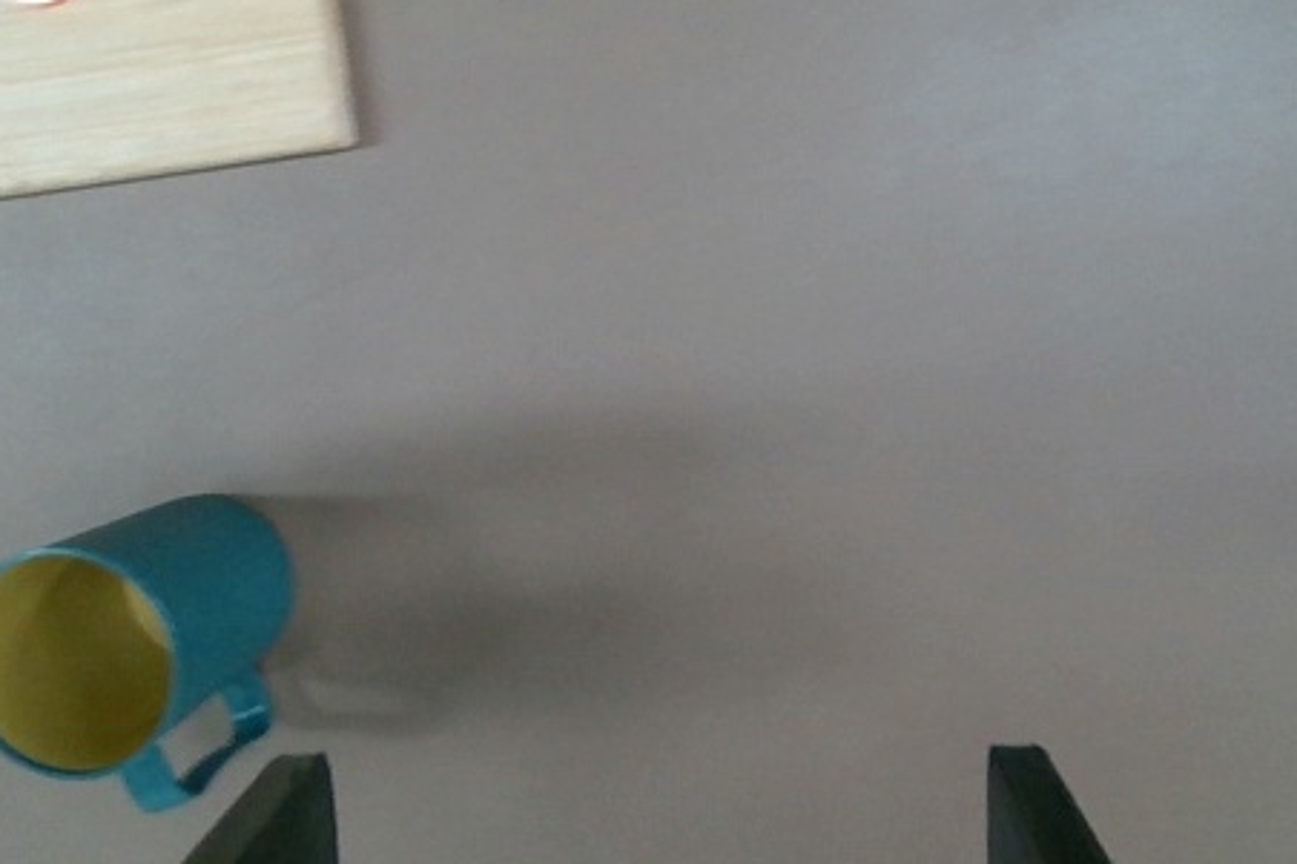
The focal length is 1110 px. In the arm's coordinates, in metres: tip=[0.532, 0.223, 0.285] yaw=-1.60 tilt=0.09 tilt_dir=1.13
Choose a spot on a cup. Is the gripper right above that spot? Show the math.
Cup: at (93, 638)
Where the gripper would land: (763, 454)
Error right in the picture ≈ -0.268 m
Error up in the picture ≈ -0.069 m
Picture right, in the arm's axes = (cos(yaw), sin(yaw)) = (cos(-1.60), sin(-1.60)) = (-0.029, -1.000)
Picture up, in the arm's axes = (-sin(yaw), cos(yaw)) = (1.000, -0.029)
Move = error right × picture right + error up × picture up = -0.268 × (-0.029, -1.000) + (-0.069) × (1.000, -0.029) = (-0.061, 0.270) m
Goal = tip + move = (0.532, 0.223) + (-0.061, 0.270) = (0.471, 0.493) m
Length of the move = √((-0.061)² + 0.270²) = 0.277 m
Lined up (within 0.02 m)? 0.277 ≥ 0.02, so no
